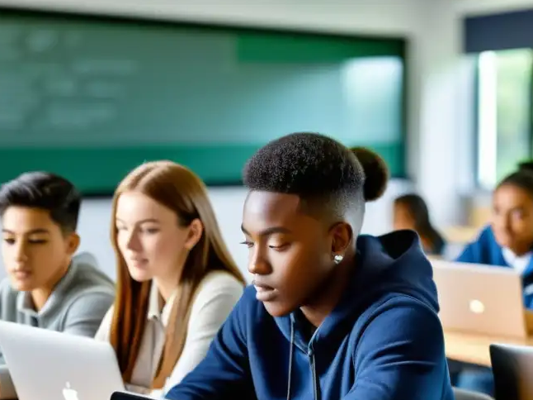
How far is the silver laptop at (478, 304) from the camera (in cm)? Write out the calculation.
Edges: (438, 297), (522, 297)
True size: about 28.5 cm
Size in pixels = 522 - 438 = 84 px
Focal length: about 1010 px
Depth = focal length * true size / size in pixels = 1010 * 28.5 / 84 = 342.7 cm
